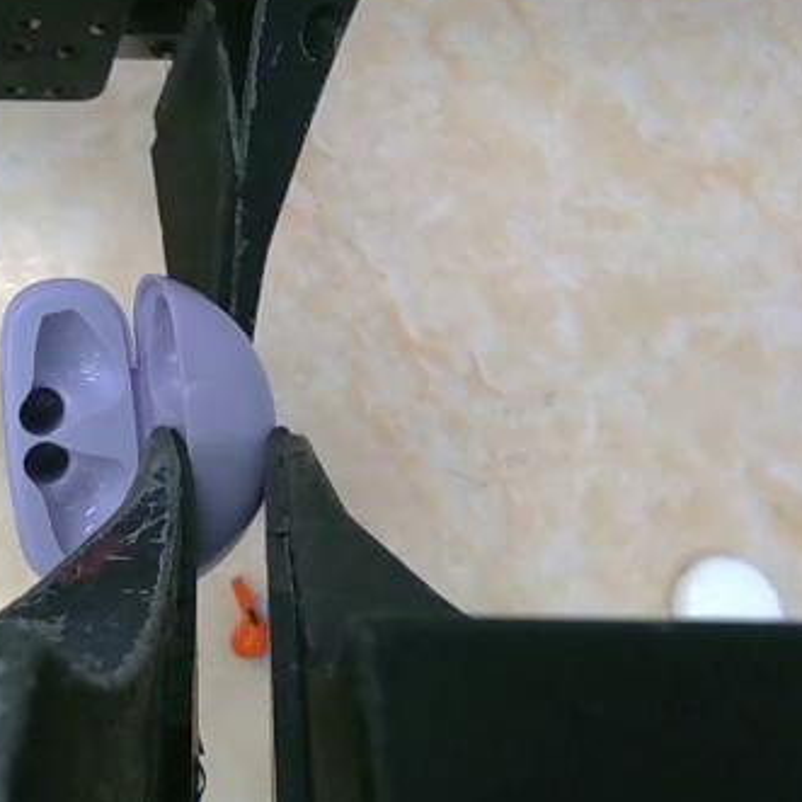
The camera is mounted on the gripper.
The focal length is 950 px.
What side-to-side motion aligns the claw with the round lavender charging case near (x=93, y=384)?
left: 0.025 meters
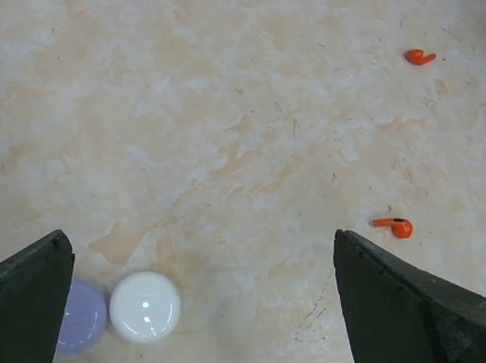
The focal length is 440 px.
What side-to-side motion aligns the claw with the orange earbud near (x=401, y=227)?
right: 0.161 meters
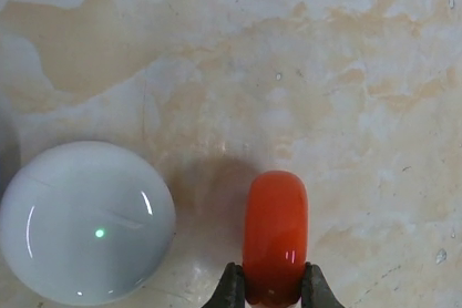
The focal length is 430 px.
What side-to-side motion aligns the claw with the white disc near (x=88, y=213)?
left: 0.052 meters
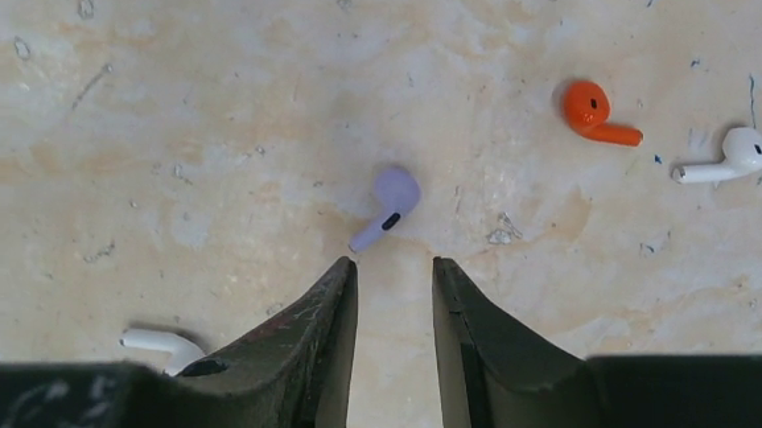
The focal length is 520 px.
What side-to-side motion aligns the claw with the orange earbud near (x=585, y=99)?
right: 0.061 meters
